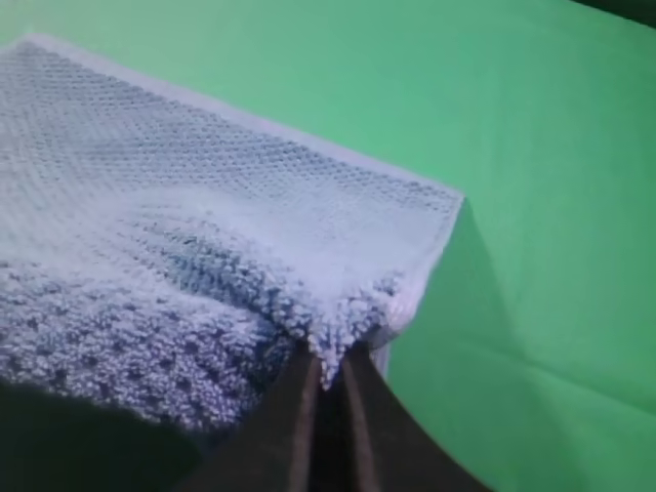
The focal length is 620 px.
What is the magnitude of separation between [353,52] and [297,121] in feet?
0.271

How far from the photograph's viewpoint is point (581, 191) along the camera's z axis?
0.467 m

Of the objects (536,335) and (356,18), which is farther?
(356,18)

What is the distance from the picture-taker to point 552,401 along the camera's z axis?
401mm

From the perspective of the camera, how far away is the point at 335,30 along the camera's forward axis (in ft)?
1.679

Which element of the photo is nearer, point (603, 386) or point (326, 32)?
point (603, 386)

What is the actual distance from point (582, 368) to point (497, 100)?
0.217 m

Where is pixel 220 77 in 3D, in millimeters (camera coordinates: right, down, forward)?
(-74, -143, 482)

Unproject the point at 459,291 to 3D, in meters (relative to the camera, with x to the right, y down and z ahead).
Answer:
(0.097, 0.019, 0.423)

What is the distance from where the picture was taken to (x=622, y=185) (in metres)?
0.472

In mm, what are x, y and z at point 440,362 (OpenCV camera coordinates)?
(79, 64, 402)

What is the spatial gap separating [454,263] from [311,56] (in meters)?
0.204

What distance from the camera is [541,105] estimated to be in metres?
0.497

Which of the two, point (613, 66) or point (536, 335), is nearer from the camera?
point (536, 335)

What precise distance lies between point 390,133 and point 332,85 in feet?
0.200

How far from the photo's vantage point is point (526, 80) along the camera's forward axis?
50.6 cm

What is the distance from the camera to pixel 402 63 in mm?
504

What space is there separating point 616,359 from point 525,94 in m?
0.217

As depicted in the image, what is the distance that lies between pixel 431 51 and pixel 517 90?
0.076 m

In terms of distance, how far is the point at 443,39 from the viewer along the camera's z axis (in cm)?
51.7

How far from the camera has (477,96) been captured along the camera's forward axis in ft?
1.626
